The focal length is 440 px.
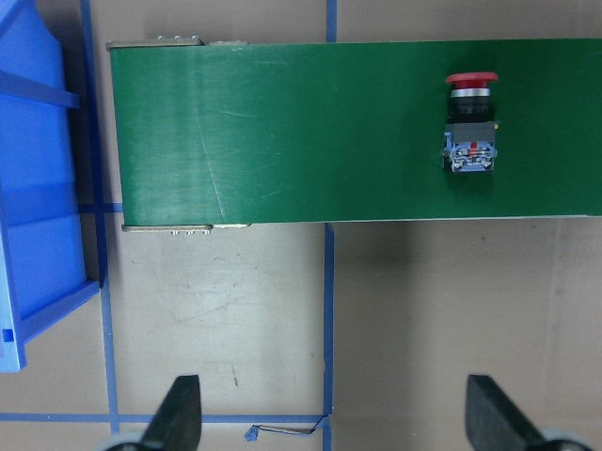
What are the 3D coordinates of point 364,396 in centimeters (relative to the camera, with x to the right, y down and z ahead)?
(6.8, 18.8, 48.6)

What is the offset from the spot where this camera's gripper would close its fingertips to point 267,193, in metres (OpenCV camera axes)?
(-0.044, -0.087, 0.221)

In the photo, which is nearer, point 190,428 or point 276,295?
point 190,428

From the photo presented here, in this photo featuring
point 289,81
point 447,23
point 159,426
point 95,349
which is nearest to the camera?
point 159,426

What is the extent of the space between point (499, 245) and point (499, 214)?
88 mm

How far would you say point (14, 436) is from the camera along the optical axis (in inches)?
19.55

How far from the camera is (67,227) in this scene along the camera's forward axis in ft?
1.409

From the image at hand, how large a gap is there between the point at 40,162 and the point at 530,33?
474 millimetres

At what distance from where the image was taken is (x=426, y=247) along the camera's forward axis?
0.459 meters

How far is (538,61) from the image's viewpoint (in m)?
0.364

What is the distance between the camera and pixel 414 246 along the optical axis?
459 mm

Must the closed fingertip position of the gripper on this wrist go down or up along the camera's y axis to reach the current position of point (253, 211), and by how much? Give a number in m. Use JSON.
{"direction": "up", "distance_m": 0.071}

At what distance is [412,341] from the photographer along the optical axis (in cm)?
47.6

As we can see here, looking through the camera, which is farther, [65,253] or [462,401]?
[462,401]

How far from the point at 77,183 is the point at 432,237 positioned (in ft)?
1.222

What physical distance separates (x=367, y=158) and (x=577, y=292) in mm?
285

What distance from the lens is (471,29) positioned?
424 mm

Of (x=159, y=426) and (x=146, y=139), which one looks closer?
(x=159, y=426)

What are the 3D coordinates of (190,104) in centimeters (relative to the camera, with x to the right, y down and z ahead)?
(-9.6, -10.4, 37.1)

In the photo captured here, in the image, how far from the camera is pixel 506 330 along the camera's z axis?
1.551 ft

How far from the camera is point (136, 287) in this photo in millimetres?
468

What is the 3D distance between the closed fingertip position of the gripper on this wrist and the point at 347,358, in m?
0.332

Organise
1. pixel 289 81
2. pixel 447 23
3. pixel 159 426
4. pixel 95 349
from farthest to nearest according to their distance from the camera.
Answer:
pixel 95 349 > pixel 447 23 > pixel 289 81 > pixel 159 426

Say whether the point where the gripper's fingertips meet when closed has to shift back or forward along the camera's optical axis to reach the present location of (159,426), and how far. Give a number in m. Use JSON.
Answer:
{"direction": "back", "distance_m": 0.047}

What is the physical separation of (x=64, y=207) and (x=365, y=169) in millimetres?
292

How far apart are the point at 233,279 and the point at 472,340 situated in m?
0.267

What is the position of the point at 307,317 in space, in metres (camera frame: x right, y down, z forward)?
(0.004, 0.097, 0.472)
